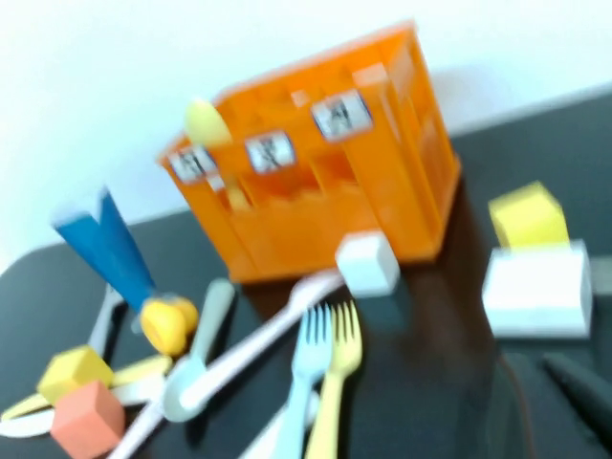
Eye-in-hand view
**Seen from the camera, which is farther off, the point at (252,345) or the point at (112,63)?**
That would be the point at (112,63).

**Seen from the camera, which is farther off, the point at (51,79) or the point at (490,219)?**
That would be the point at (51,79).

**Seen from the camera, which is farther off, the point at (42,222) or the point at (308,48)?**
That would be the point at (42,222).

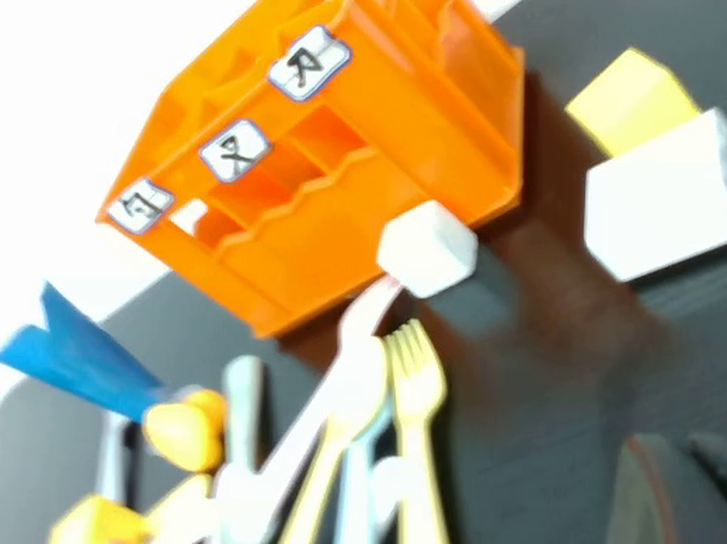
**Seen from the camera, which is farther off, the point at (315,177) or the point at (660,497)?**
That would be the point at (315,177).

**Seen from the camera, which is farther off, the point at (598,93) or the point at (124,206)?**
That would be the point at (124,206).

